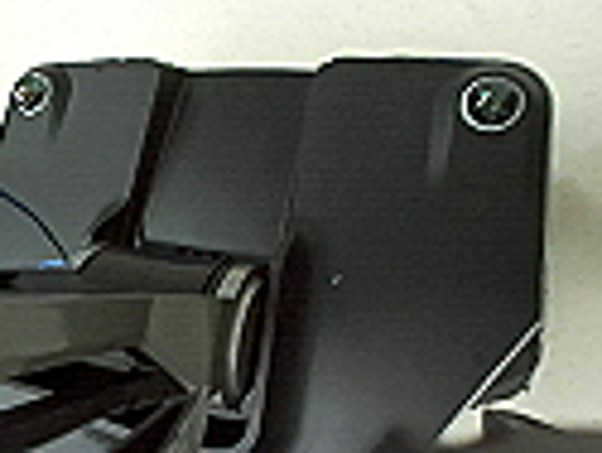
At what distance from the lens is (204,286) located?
1.148ft

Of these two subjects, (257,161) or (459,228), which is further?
(257,161)

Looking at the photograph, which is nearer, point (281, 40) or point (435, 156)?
point (435, 156)

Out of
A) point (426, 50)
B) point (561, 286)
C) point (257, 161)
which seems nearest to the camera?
point (257, 161)

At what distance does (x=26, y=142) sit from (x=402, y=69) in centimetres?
46.3

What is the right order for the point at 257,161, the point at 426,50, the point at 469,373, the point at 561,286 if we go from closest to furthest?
the point at 469,373 → the point at 257,161 → the point at 561,286 → the point at 426,50

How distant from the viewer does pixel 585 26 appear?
67.2cm

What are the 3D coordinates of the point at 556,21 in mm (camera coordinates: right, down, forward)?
(387, -312, 682)

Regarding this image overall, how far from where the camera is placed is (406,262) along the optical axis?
40.5 cm

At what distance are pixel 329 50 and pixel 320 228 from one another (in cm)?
45.2

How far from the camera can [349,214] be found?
1.388ft

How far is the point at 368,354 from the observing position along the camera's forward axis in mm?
392

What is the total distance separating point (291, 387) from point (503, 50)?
1.982ft

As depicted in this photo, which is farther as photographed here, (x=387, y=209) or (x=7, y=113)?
(x=7, y=113)

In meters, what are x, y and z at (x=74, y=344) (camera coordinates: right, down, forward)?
(-0.115, 0.060, 0.216)

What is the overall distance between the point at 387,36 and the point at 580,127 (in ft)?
1.07

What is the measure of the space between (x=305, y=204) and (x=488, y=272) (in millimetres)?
176

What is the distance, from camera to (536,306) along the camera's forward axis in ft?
1.24

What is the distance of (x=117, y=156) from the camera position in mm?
499

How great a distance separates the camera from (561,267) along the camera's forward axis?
2.092 ft

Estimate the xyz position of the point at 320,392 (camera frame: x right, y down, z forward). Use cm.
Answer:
(1.7, 14.8, 38.9)

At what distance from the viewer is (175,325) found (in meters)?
0.29

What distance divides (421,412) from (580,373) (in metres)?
0.38
